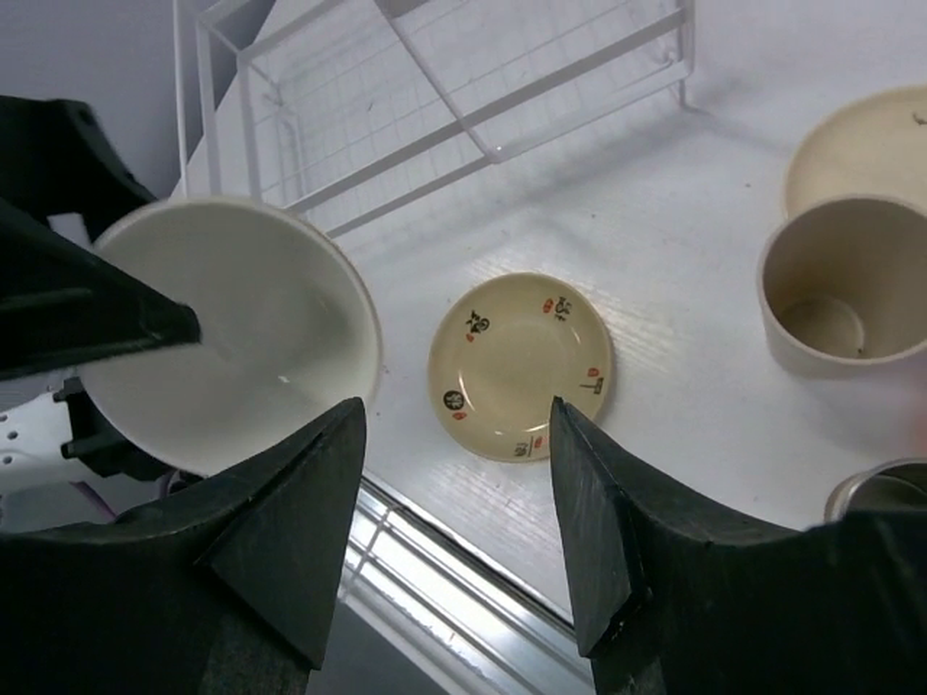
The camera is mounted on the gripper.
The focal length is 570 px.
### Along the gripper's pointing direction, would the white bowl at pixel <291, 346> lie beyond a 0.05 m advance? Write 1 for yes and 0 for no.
1

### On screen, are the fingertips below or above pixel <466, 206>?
below

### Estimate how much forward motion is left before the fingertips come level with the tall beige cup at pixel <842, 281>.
7.2 in

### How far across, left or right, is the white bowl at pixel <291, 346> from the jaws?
3.0 in to the left

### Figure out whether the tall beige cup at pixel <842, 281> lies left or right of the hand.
right

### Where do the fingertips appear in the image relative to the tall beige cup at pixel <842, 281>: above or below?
below

